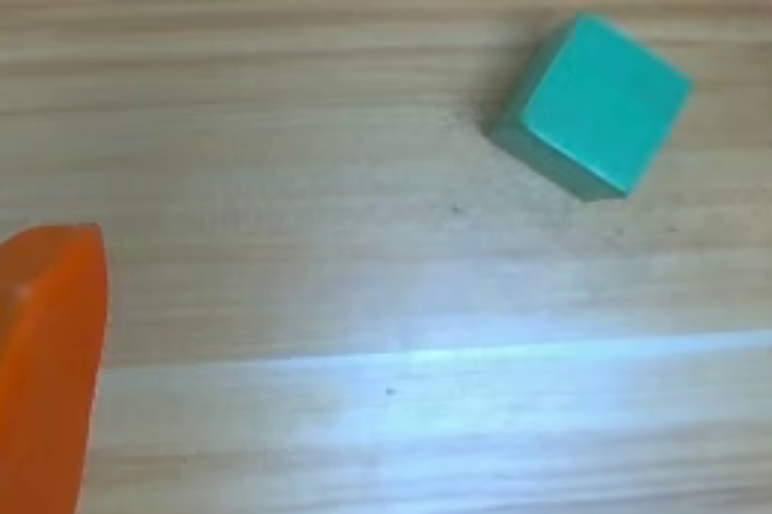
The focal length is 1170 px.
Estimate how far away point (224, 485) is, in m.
0.361
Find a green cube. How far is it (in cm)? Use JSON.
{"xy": [595, 108], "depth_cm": 34.1}
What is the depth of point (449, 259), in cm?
37.4
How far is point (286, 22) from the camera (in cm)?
37.1
